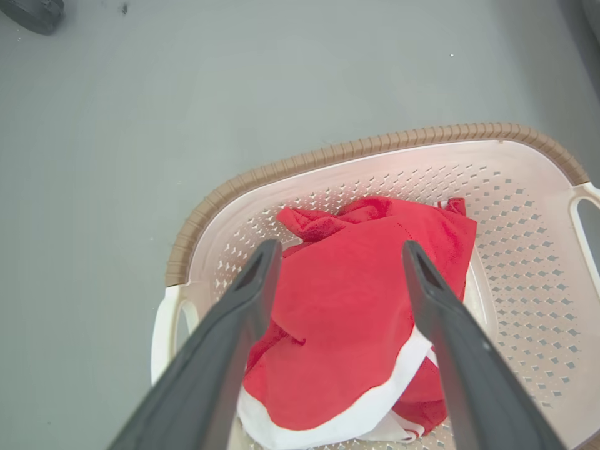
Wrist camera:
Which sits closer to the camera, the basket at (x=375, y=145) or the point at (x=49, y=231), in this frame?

The basket at (x=375, y=145)

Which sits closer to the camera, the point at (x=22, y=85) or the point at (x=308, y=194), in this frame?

The point at (x=308, y=194)

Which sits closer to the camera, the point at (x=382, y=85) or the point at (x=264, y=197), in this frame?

The point at (x=264, y=197)

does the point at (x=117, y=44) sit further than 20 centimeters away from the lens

Yes

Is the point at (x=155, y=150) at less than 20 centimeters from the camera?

No

